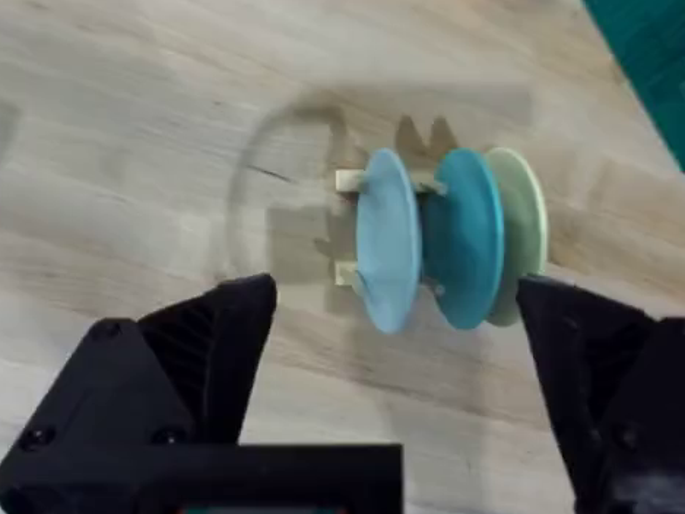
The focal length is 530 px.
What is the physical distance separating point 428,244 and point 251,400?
0.18 meters

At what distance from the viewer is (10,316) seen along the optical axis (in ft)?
1.31

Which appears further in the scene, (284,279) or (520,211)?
(284,279)

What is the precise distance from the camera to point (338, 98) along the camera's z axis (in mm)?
379

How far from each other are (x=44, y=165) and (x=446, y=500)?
39.7 centimetres

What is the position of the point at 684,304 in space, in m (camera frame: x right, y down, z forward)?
(0.287, 0.040, 0.424)

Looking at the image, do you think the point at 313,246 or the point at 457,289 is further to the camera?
the point at 313,246

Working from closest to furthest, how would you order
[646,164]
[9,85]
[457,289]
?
[457,289]
[9,85]
[646,164]

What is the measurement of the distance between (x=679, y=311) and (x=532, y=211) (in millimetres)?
239

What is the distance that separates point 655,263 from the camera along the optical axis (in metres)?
0.42

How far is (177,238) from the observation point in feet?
1.29

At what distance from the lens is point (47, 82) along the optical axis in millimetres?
369

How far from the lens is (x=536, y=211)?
283 millimetres

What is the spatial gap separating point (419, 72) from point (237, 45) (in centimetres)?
12.7

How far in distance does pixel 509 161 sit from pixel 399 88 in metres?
0.11

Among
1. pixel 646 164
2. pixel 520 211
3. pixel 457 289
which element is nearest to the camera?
pixel 520 211

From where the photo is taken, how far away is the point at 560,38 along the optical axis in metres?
0.38

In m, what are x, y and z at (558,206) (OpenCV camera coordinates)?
(0.169, -0.039, 0.403)

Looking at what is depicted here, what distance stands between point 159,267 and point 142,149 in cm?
8.4

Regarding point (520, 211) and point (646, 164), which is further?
point (646, 164)

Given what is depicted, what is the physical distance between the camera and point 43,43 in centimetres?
36.4

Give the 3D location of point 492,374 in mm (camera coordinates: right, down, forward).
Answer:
(123, 96, 427)

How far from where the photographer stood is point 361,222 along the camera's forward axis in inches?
14.91
